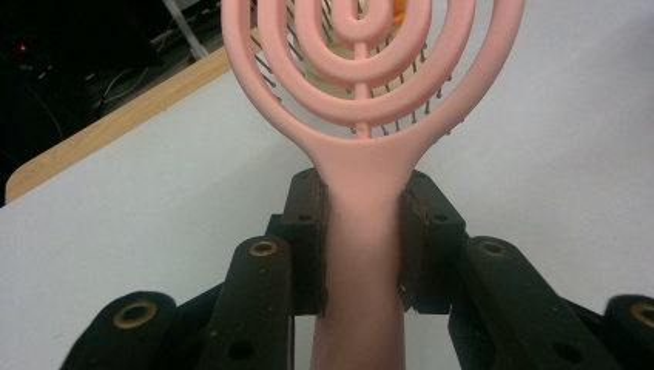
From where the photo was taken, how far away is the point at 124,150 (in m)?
0.331

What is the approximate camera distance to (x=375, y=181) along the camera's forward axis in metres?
0.080

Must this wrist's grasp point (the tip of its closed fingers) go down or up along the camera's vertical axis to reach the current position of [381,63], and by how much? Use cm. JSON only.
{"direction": "up", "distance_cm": 3.6}

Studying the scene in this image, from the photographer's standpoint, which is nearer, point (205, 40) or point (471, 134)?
point (471, 134)

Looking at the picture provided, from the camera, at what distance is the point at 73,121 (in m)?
1.259

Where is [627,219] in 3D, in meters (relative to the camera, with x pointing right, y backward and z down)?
(0.164, -0.181, 0.019)

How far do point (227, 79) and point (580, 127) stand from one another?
0.316 metres

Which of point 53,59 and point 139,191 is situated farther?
point 53,59

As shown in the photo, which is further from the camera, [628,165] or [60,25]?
[60,25]

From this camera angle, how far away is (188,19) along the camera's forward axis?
1822 mm

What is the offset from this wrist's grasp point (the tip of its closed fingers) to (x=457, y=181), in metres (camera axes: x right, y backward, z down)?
(0.076, -0.106, -0.010)

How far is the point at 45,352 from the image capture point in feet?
0.728

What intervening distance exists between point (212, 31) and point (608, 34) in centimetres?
186.8

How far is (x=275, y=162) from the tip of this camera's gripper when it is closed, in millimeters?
166

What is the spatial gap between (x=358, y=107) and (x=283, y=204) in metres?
0.172

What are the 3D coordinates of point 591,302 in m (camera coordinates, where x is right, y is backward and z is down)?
(0.130, -0.163, 0.058)

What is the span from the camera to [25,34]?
4.765 ft

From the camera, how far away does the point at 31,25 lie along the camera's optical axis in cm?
148.3

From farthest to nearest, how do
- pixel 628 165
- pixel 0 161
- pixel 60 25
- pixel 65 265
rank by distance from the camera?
pixel 60 25 > pixel 0 161 > pixel 65 265 > pixel 628 165

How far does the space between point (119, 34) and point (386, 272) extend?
1.752 meters

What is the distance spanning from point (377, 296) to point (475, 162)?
0.172 meters

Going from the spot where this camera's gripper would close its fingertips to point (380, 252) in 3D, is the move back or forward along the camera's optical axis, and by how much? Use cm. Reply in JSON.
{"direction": "back", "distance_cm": 3.1}

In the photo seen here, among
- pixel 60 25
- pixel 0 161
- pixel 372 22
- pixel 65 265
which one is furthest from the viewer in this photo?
pixel 60 25

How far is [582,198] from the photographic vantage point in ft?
0.637

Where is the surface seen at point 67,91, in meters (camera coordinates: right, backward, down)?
(-1.101, -1.407, -0.398)

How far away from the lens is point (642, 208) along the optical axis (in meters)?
0.183

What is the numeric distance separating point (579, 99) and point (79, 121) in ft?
5.277
